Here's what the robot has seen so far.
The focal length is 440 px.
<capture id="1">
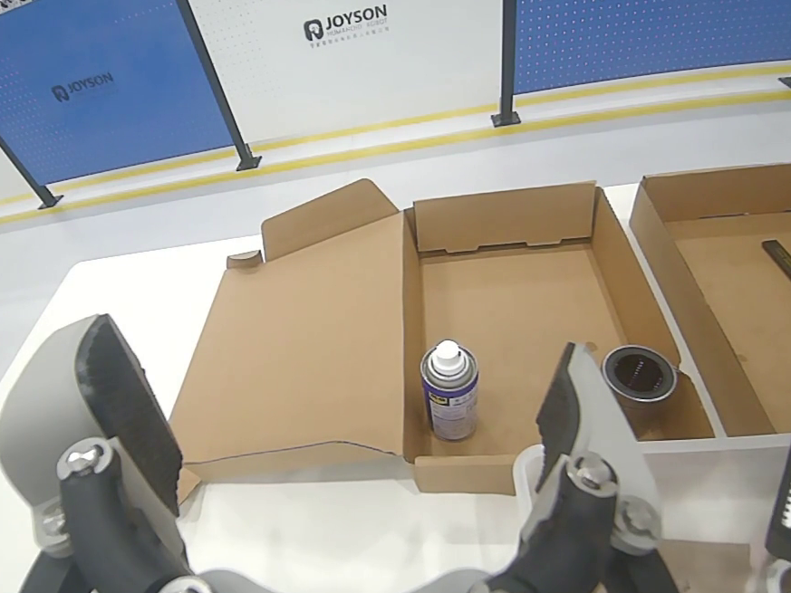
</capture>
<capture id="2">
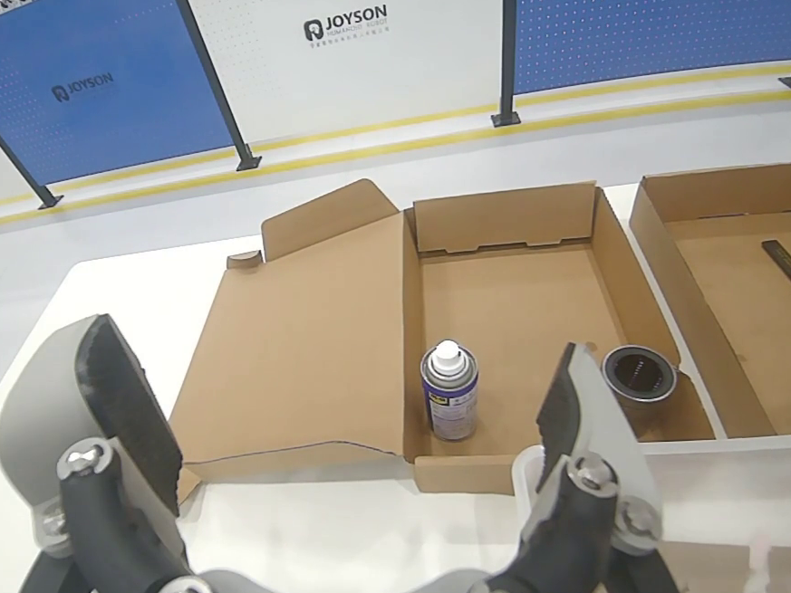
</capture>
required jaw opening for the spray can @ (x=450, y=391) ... 4 centimeters
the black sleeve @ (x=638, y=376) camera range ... 33 centimeters
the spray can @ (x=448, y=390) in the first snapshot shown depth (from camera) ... 32 centimeters
